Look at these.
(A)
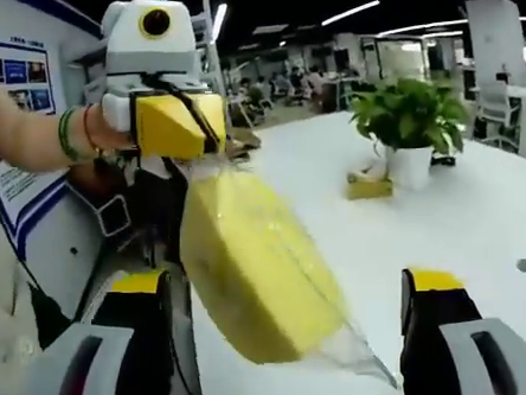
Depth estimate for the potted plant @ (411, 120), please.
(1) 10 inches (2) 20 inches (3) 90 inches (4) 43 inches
(2)

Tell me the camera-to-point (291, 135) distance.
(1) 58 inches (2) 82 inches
(1)

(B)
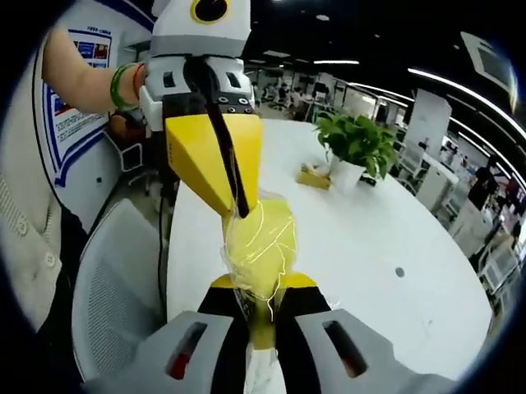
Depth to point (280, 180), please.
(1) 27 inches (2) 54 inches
(1)

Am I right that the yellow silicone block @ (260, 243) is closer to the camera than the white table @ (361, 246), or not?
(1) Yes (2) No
(1)

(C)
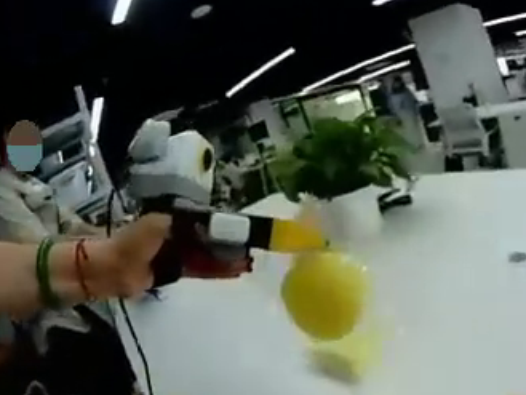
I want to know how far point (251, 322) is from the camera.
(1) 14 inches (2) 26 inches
(2)

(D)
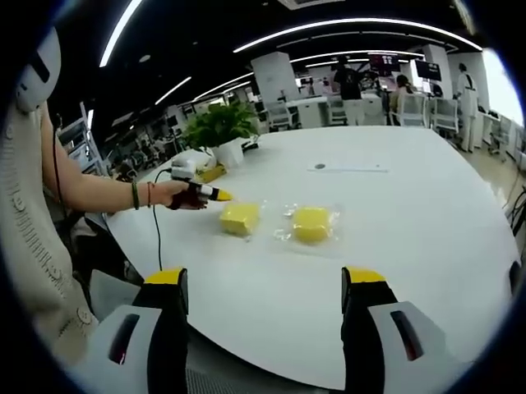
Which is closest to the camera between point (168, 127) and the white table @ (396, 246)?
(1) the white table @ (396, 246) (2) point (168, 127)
(1)

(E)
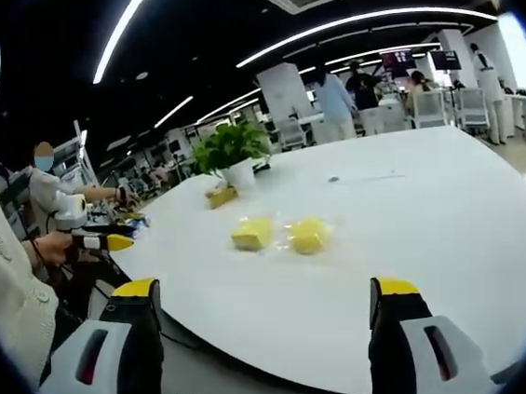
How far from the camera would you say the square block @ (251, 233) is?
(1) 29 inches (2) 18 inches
(2)

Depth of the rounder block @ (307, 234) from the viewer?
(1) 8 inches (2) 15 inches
(2)

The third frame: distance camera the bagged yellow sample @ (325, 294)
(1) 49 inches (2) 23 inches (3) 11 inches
(3)

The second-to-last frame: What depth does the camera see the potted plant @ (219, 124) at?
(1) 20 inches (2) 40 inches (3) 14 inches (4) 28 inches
(4)

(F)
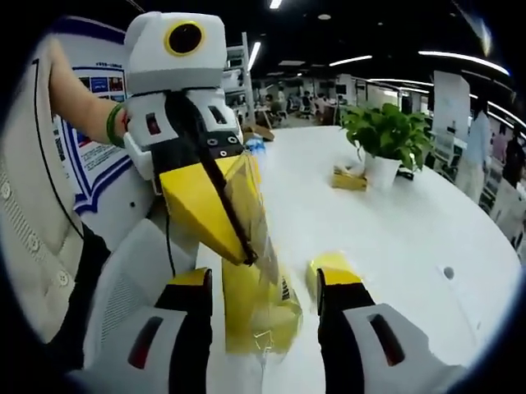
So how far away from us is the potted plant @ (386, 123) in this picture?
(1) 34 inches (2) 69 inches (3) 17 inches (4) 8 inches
(3)

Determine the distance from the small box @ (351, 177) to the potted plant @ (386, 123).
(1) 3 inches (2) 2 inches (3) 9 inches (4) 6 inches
(3)

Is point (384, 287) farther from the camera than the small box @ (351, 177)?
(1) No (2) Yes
(1)

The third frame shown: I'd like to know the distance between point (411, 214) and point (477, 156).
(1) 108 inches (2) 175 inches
(1)

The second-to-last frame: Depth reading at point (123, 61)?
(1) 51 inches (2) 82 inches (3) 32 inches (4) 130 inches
(2)

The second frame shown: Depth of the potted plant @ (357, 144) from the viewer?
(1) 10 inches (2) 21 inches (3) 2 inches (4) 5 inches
(2)

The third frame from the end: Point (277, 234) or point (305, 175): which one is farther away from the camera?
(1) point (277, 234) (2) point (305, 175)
(2)

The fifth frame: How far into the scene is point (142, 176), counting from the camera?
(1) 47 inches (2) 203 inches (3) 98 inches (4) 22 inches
(2)

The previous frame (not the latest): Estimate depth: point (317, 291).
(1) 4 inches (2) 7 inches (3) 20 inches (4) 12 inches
(4)

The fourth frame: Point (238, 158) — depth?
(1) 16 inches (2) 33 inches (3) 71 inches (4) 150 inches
(2)

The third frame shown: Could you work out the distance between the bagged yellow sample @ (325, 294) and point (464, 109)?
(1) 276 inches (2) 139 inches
(2)

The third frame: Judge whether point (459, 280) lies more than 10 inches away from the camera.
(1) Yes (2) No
(1)

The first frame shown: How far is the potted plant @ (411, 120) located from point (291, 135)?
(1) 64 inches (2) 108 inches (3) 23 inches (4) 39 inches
(4)

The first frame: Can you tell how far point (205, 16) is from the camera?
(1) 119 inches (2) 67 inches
(2)

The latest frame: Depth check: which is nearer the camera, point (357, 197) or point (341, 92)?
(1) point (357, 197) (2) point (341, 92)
(1)

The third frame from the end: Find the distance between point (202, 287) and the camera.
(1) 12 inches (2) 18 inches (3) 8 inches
(1)

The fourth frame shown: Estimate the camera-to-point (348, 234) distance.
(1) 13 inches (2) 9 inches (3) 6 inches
(1)

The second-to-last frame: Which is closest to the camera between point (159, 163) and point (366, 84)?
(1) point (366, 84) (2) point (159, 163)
(1)

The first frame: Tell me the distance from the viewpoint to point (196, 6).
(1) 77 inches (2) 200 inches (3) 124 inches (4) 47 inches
(3)

